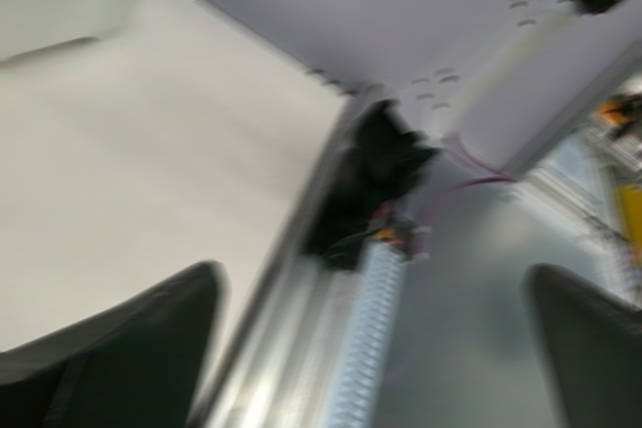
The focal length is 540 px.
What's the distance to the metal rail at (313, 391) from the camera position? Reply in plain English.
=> The metal rail at (313, 391) sits about 19 inches away.
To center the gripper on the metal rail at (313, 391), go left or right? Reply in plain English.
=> The metal rail at (313, 391)? left.
